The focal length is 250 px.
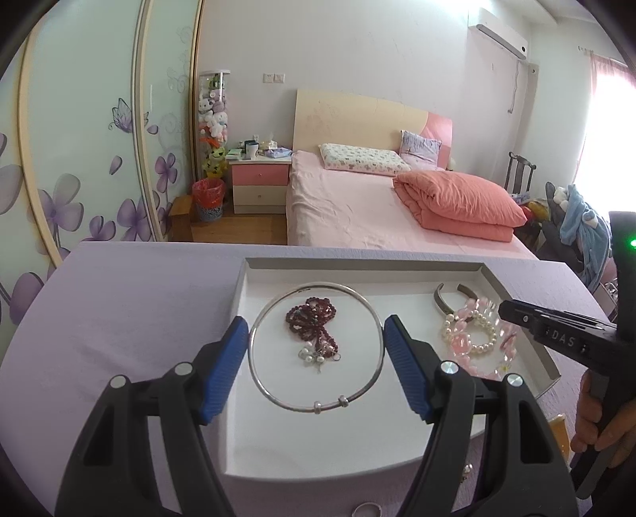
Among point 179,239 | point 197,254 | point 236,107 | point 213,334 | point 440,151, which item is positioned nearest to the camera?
point 213,334

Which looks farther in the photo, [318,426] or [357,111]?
[357,111]

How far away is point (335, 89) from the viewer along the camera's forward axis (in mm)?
1661

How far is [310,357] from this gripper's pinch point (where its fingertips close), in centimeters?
8.2

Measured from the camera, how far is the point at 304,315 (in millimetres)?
229

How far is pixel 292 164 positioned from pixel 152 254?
158.0cm

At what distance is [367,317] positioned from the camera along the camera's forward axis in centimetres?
24.2

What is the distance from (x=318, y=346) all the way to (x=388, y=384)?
71 mm

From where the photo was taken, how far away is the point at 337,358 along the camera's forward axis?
20.0 cm

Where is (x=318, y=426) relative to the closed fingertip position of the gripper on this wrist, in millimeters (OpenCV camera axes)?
(2, 89, 20)

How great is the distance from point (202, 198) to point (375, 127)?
1.516 meters

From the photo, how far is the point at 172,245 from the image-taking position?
1.004 feet

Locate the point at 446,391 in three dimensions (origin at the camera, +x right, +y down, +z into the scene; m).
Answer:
(0.043, 0.044, 0.064)

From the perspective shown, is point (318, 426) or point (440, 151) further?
point (440, 151)

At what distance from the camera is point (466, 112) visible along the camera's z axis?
70.52 inches

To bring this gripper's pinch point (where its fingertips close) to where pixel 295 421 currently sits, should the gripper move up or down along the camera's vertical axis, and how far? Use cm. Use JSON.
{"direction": "down", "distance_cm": 8.6}

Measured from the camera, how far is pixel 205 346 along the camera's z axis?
0.088 metres

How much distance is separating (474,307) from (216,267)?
320 mm

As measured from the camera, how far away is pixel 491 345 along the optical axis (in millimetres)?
210

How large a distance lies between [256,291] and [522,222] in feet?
4.783

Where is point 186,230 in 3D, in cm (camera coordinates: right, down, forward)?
(-88.4, -19.8, 147.8)

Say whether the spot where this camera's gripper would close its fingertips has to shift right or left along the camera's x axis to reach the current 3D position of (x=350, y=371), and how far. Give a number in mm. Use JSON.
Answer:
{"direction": "right", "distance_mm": 29}

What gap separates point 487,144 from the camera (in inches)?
78.99

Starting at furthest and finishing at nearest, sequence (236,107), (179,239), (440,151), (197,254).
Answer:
(440,151), (236,107), (179,239), (197,254)

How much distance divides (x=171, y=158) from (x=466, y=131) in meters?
2.692

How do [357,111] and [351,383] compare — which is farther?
[357,111]

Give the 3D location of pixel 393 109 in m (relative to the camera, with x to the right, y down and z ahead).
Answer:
(0.662, -1.297, 1.743)
